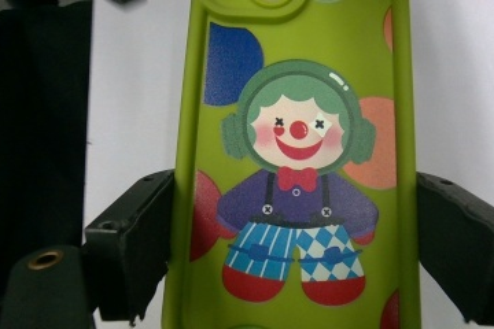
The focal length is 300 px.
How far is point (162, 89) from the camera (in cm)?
19.2
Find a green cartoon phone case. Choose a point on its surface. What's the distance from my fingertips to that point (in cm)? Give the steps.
Where the fingertips would meet: at (285, 181), depth ≈ 11.2 cm
Green cartoon phone case: at (295, 243), depth ≈ 7.8 cm
Ahead = object depth − fingertip depth = 7.8 − 11.2 = -3.4 cm
Right of the fingertips ≈ 0.0 cm
Down from the fingertips ≈ 1.4 cm
Total distance = √(ahead² + right² + down²) = √((-3.4)² + 0.0² + 1.4²) = 3.7 cm
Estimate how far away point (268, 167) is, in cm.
8.2
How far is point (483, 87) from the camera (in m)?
0.18
